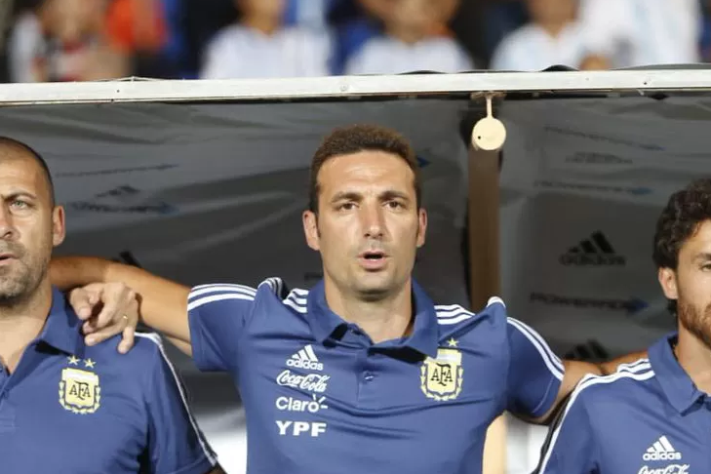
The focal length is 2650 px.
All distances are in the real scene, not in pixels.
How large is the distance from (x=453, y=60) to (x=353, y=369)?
8858mm

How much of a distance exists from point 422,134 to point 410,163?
1194mm

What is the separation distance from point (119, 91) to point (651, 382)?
1.84 metres

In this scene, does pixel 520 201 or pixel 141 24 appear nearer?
pixel 520 201

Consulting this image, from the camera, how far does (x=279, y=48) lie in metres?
16.1

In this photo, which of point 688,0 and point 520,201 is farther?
point 688,0

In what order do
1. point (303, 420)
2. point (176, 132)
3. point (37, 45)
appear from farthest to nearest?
point (37, 45), point (176, 132), point (303, 420)

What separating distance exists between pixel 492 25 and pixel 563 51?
19.6 inches

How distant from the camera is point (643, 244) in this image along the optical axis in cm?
885

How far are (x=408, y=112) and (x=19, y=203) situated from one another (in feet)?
5.92

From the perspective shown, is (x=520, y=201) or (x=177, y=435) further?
(x=520, y=201)

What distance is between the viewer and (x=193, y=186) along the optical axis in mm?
8732

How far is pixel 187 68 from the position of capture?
16145 millimetres

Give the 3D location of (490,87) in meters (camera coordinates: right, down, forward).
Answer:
(0.40, -0.44, 7.79)

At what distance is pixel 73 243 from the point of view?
8.81 meters

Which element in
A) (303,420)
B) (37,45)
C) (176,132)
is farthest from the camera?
(37,45)

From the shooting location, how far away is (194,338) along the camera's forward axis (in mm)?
7372

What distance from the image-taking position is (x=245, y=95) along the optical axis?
776 centimetres

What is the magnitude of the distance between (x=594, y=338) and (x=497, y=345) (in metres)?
1.70

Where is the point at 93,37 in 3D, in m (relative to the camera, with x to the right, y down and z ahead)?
(-1.58, -1.20, 15.92)

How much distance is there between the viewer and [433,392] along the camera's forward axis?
7.03 metres

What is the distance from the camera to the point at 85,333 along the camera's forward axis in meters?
7.16

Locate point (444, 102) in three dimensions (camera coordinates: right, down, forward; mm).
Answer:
(284, -428, 8462)
